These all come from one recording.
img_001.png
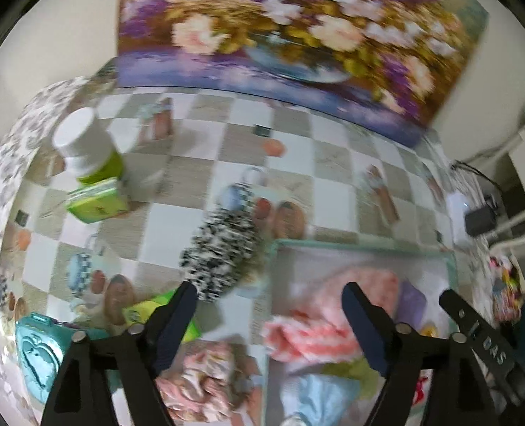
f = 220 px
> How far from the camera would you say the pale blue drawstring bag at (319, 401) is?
Estimated at 14.0 cm.
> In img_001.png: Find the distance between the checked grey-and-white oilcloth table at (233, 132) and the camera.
28.0 cm, roughly.
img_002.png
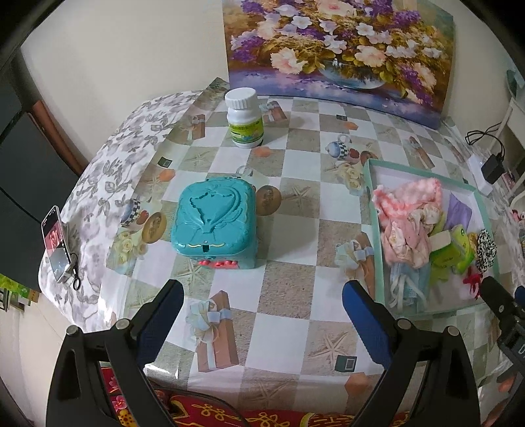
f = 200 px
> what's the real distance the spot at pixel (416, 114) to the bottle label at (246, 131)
Around 46.7 cm, point to point.
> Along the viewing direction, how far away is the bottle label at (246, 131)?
Roughly 30.8 cm from the viewpoint.
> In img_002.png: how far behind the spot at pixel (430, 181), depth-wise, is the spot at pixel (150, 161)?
About 9.0 cm.
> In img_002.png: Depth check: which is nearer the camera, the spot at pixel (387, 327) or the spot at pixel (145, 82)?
The spot at pixel (387, 327) is nearer the lens.
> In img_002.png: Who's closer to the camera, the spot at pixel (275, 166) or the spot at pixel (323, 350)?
The spot at pixel (323, 350) sits closer.
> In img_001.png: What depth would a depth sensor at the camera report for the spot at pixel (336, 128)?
Approximately 32.5 cm.
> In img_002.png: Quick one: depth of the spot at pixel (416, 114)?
I'd estimate 35.7 cm.
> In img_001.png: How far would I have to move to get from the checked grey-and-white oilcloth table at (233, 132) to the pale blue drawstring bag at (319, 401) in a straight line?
Estimated: 33.0 cm.
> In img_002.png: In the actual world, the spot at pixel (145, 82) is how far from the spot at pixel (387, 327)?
About 85.5 cm, straight-line.
